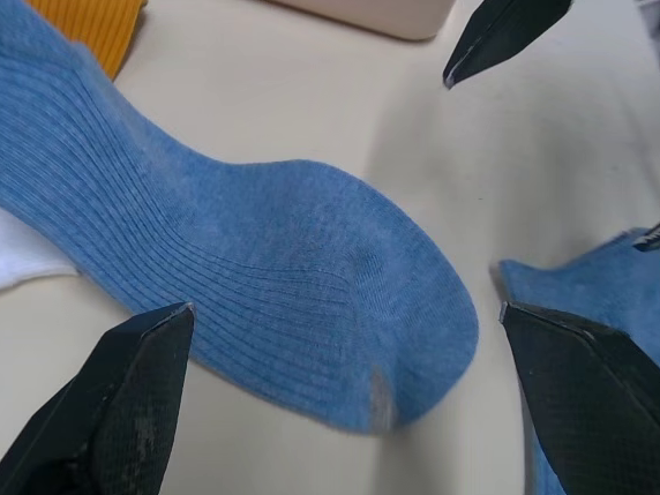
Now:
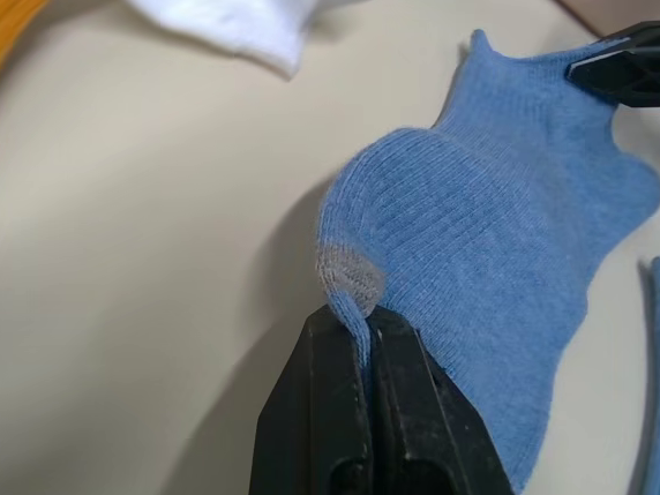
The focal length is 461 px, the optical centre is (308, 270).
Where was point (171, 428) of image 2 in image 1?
out of view
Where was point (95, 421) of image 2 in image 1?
out of view
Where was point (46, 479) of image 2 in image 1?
out of view
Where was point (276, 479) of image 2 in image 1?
on the gripper
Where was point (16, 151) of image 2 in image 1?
out of view
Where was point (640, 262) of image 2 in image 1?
[498, 267]
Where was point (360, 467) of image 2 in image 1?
on the gripper
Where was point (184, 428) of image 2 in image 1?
out of view
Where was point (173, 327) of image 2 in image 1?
out of view
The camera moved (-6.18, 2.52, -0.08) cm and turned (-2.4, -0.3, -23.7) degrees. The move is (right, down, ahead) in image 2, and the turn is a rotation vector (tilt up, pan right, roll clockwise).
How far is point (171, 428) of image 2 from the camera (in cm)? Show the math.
In image 1: out of view, so can't triangulate
Depth: about 8.4 cm
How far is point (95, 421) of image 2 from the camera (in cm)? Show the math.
In image 1: out of view, so can't triangulate
Depth: about 8.0 cm
